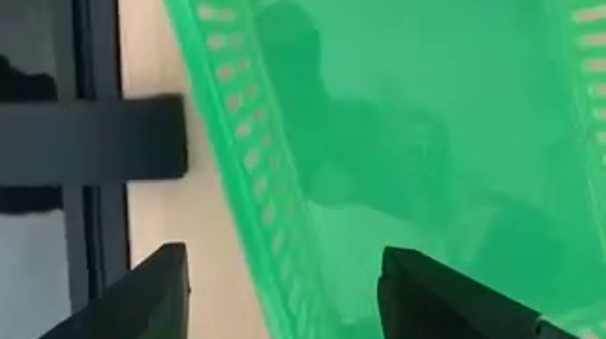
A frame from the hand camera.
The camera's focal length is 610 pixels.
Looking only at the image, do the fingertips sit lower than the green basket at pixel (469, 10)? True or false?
True.
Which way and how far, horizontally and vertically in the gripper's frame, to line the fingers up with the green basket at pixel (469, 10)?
It's 0.056 m to the right and 0.036 m up in the gripper's frame.
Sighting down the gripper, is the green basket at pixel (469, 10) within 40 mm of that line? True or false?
False
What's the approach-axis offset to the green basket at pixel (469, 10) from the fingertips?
The green basket at pixel (469, 10): 0.080 m.
